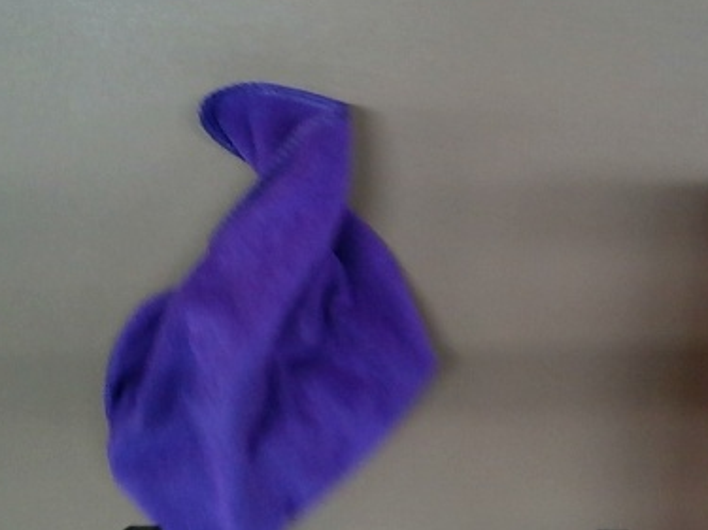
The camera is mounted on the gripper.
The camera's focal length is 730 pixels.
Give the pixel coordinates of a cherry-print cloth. no cherry-print cloth in this image
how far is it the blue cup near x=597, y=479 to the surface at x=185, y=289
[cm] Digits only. not visible
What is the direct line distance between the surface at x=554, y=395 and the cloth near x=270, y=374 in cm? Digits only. 14.1
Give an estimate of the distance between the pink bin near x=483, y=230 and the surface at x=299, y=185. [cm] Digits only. not found
